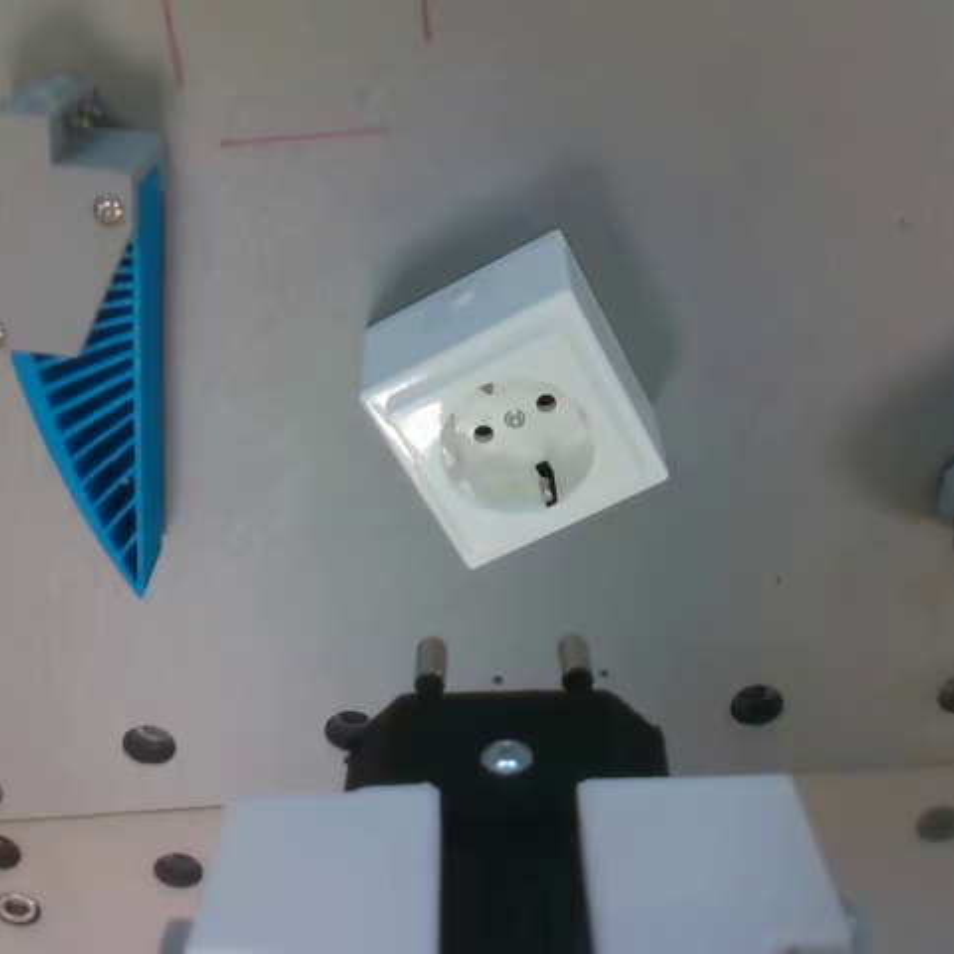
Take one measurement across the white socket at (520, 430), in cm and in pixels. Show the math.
Physical size ≈ 7.2 cm
Endpoints: (447, 289), (569, 524)
Size in the image = √((569 − 447)² + (524 − 289)²) = 265 px
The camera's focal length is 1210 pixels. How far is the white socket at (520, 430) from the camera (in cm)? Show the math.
Depth = focal length × physical size ÷ size in the image = 1210 × 7.2 ÷ 265 = 32.9 cm
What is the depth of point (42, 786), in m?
0.430
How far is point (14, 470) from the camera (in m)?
0.366
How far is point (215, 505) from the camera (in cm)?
37.1
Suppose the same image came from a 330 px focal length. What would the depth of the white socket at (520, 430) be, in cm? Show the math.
Depth = focal length × physical size ÷ size in the image = 330 × 7.2 ÷ 265 = 9.0 cm
